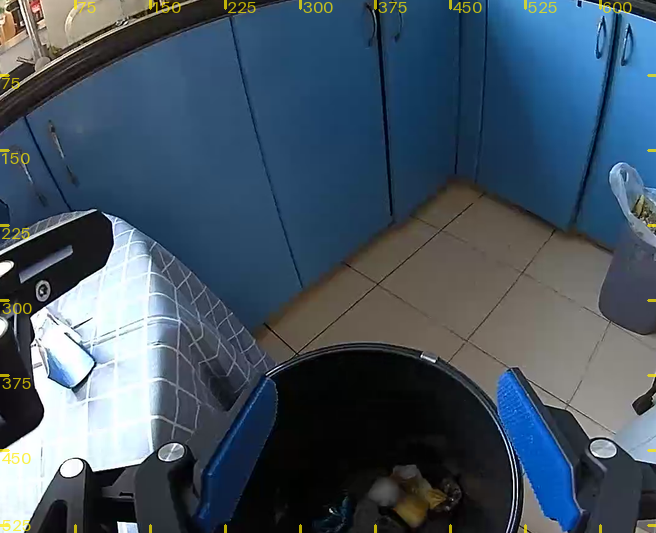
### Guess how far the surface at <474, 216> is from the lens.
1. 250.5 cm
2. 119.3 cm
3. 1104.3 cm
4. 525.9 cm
2.

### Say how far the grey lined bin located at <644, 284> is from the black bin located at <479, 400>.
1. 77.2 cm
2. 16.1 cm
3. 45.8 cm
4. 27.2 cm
1.

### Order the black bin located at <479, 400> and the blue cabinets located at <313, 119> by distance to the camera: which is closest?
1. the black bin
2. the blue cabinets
1.

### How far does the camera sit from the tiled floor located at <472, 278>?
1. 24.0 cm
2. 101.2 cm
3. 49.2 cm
2.

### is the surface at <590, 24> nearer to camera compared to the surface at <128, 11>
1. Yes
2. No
1.

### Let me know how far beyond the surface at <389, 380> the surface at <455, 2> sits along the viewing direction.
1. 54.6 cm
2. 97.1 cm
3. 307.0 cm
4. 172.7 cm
1.

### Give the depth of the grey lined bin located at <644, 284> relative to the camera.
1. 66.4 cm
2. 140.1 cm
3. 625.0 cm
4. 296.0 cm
1.

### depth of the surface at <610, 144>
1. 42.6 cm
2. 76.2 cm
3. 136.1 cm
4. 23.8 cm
2.

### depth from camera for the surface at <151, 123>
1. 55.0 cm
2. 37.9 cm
1.

